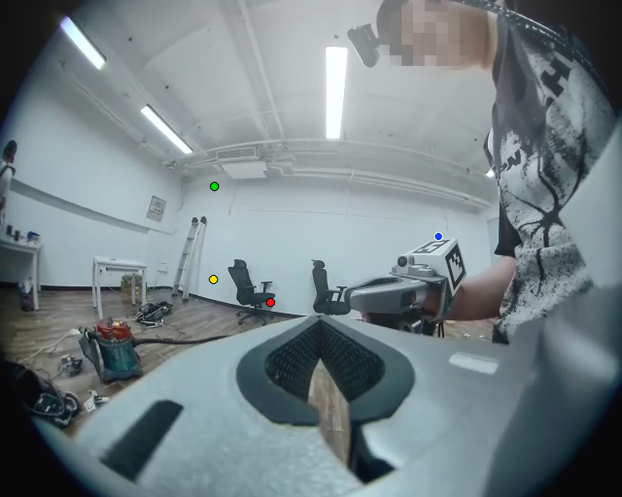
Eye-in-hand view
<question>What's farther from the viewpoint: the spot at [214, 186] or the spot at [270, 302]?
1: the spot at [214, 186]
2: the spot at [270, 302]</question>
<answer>1</answer>
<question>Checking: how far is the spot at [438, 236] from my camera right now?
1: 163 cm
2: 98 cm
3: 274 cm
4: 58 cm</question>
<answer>3</answer>
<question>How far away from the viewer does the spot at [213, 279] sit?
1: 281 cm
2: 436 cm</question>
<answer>1</answer>
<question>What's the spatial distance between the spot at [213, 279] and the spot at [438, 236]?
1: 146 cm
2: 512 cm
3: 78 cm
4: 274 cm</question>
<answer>2</answer>
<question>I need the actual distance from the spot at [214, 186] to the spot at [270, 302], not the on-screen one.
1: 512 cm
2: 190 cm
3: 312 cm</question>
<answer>3</answer>
